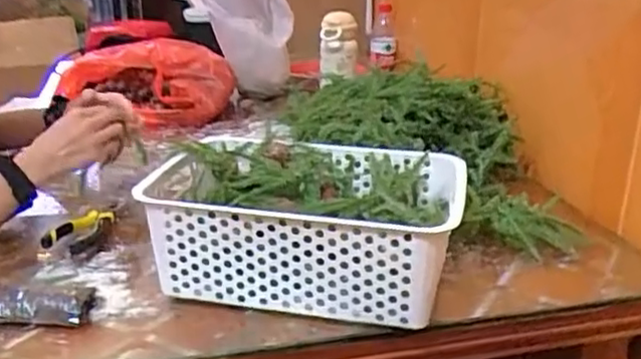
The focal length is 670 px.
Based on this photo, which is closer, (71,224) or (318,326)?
(318,326)

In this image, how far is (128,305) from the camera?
67.9cm

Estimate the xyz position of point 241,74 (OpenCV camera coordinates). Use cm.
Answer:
(-20.3, -27.0, 173.4)

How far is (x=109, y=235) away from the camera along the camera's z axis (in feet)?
2.765

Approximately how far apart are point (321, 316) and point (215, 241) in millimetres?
125

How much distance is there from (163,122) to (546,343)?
87.5 cm

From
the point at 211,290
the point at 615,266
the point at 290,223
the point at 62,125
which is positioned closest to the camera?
the point at 290,223

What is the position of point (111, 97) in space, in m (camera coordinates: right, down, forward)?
(-0.312, -0.122, 1.005)

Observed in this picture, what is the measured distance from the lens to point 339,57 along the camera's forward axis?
1508 mm

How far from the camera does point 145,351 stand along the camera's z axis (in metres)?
0.614

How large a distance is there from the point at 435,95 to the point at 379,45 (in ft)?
2.821

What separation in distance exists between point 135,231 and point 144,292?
19.0 cm

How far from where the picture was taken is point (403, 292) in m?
0.615

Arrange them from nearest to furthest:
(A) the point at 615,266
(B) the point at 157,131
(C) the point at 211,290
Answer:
(C) the point at 211,290 → (A) the point at 615,266 → (B) the point at 157,131

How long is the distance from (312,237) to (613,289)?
0.345 metres

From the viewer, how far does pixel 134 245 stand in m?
0.813

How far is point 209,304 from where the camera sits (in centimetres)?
67.8

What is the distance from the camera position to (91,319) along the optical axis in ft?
2.170

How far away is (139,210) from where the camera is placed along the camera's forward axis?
89.8cm

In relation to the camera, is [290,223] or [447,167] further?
[447,167]

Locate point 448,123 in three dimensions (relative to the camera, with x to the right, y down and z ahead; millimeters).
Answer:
(202, -88, 1062)

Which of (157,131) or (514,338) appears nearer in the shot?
(514,338)

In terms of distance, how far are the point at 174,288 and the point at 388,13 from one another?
49.79 inches
